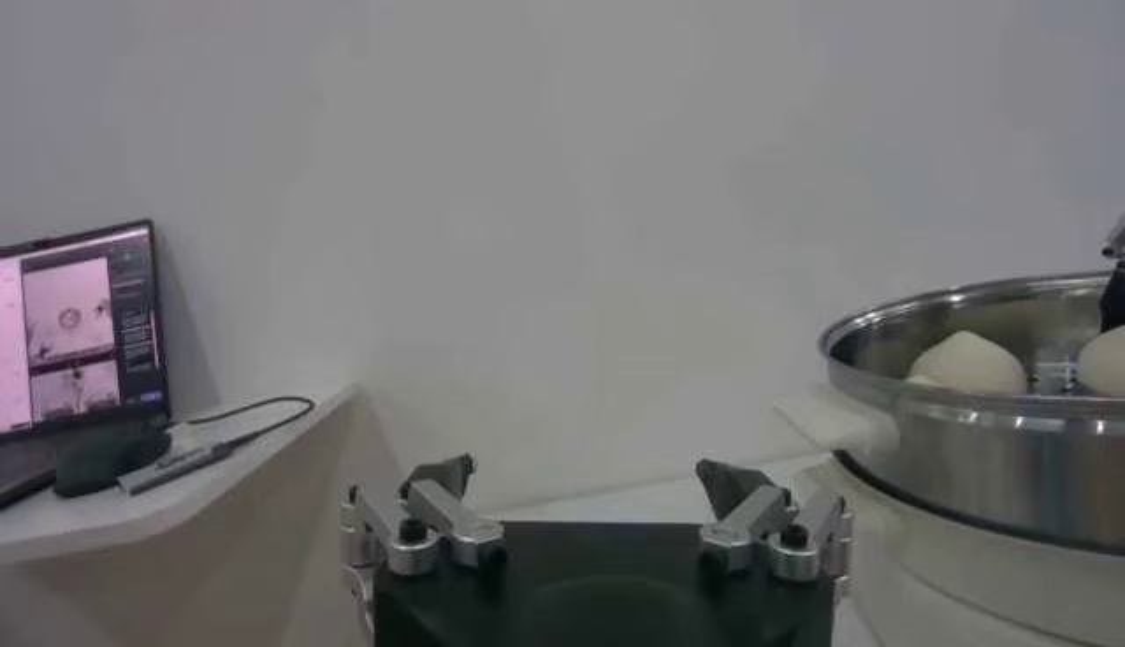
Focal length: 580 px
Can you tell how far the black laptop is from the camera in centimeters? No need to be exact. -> 72 centimeters.
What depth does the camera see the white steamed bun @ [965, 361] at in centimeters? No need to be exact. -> 43 centimeters.
